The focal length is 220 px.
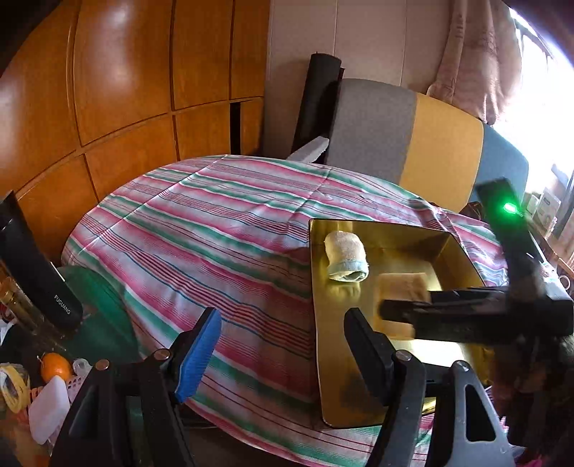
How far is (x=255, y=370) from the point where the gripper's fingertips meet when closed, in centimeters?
11.8

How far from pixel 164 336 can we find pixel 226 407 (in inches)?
4.29

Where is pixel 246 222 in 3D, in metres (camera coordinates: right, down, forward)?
(-0.064, -0.051, 0.391)

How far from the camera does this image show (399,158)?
84.3cm

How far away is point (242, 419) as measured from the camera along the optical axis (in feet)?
0.54

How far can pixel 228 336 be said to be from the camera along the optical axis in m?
0.23

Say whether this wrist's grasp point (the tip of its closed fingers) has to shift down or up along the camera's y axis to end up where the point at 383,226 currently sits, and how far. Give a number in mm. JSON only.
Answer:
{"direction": "up", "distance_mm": 74}

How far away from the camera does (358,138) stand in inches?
34.90

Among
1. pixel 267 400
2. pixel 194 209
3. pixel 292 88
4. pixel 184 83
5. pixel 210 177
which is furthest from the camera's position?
pixel 292 88

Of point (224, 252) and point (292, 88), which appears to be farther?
point (292, 88)

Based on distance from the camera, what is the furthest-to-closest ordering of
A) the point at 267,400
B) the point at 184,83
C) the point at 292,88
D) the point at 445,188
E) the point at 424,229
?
the point at 292,88, the point at 445,188, the point at 184,83, the point at 424,229, the point at 267,400

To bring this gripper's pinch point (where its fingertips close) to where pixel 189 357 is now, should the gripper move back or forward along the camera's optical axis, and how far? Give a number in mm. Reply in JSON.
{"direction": "back", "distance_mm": 55}

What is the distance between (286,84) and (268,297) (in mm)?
1328

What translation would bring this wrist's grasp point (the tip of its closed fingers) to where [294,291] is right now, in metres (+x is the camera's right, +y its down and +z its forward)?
(0.017, 0.018, 0.154)

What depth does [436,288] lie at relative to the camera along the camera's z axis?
11.45 inches

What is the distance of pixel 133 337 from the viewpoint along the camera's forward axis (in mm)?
217

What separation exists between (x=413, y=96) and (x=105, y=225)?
123.0cm

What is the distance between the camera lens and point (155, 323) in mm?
229

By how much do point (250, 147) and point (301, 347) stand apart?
1.21m

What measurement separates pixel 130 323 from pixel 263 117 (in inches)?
53.58

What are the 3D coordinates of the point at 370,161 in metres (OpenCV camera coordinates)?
(0.411, -0.418, 0.909)

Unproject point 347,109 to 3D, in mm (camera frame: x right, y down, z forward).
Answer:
(307, -662, 849)

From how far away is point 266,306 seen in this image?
265 mm

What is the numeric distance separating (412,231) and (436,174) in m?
0.74

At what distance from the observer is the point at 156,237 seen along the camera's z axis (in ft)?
1.15

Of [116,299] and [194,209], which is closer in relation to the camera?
[116,299]

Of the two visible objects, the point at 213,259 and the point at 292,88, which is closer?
the point at 213,259
